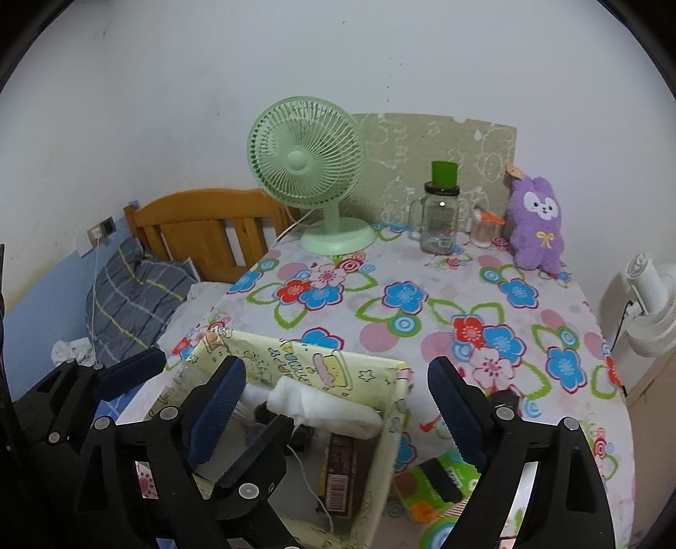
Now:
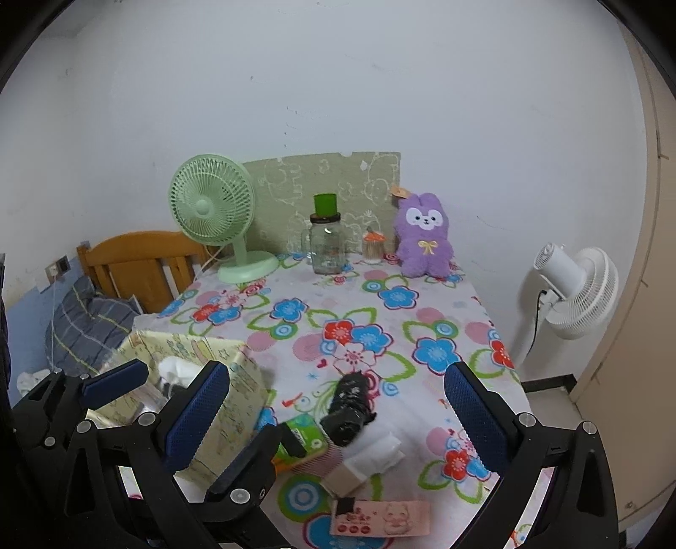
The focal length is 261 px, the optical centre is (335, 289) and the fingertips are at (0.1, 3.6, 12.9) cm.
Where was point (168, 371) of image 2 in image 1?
[285, 402]
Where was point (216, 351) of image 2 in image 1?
[356, 371]
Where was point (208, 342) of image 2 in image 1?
[344, 357]
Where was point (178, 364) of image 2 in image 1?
[303, 397]
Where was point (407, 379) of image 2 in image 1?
[544, 397]
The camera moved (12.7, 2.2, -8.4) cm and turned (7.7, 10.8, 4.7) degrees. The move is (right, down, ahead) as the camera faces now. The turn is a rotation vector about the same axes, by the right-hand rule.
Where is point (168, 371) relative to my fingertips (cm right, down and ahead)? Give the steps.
Same point in image 1: (285, 402)
Lens distortion: too large to triangulate
Depth ≈ 23.7 cm
Right of the camera ≈ -18.7 cm
Down from the camera ≈ 9.2 cm
Offset = (right, down, depth) − fingertips = (-18.7, 9.2, 23.7) − (0.1, 3.6, 12.9) = (-18.8, 5.6, 10.8) cm
Between the fingers? no
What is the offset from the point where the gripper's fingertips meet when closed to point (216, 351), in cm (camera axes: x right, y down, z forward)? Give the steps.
Same point in image 1: (356, 371)
Lens distortion: too large to triangulate
Depth ≈ 28.3 cm
Right of the camera ≈ -14.2 cm
Down from the camera ≈ 7.4 cm
Offset = (right, down, depth) − fingertips = (-14.2, 7.4, 28.3) − (0.1, 3.6, 12.9) = (-14.3, 3.8, 15.4) cm
Between the fingers? no
